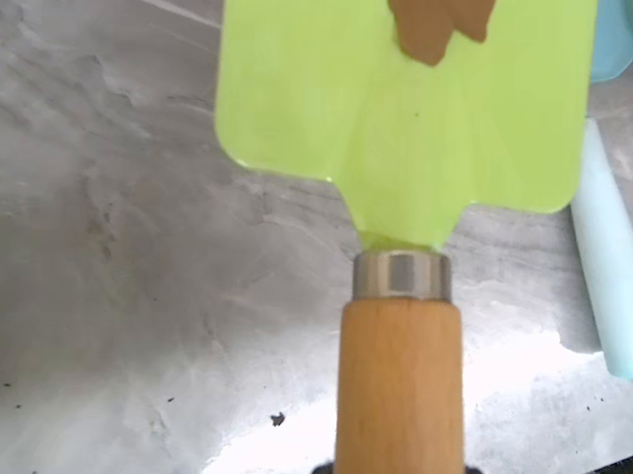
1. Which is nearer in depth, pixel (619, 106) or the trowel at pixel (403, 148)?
trowel at pixel (403, 148)
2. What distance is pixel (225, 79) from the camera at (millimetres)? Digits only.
86
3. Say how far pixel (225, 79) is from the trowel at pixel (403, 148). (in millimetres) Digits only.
33
